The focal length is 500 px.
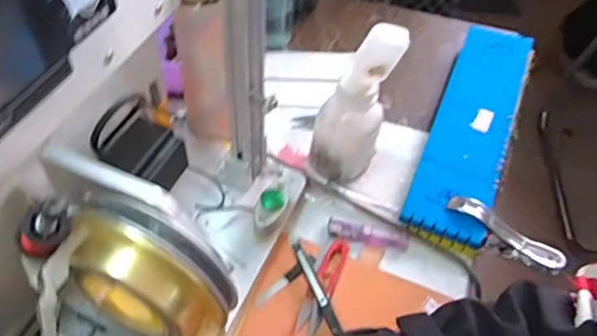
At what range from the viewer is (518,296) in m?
0.349

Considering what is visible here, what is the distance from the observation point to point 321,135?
1.749ft

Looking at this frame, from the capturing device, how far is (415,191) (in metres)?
0.545

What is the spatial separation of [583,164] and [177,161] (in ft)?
4.797

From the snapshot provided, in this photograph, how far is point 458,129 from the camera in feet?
1.984

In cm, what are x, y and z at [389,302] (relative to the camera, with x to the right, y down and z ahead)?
(8.2, 12.5, 47.5)

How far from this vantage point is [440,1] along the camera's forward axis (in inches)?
42.74

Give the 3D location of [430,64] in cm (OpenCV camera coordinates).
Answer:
(17.5, -13.9, 70.3)

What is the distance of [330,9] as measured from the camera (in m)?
0.780

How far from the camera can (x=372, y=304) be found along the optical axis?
0.471 metres

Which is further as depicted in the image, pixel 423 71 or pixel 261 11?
pixel 423 71

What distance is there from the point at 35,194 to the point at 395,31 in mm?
325

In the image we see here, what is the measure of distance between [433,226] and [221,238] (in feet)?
0.689

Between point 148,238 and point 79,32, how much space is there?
0.514 feet

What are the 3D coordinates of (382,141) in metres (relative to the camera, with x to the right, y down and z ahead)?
(0.099, -0.031, 0.620)

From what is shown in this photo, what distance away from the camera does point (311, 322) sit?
1.484 ft

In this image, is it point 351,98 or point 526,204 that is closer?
point 351,98

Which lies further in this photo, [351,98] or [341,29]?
[341,29]

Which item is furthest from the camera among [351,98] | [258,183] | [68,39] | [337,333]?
[258,183]

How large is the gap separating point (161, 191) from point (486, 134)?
42.5 cm

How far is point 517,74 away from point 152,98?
45.1 cm

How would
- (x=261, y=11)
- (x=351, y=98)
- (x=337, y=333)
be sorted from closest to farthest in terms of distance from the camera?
(x=261, y=11)
(x=337, y=333)
(x=351, y=98)

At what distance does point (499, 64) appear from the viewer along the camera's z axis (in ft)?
2.219
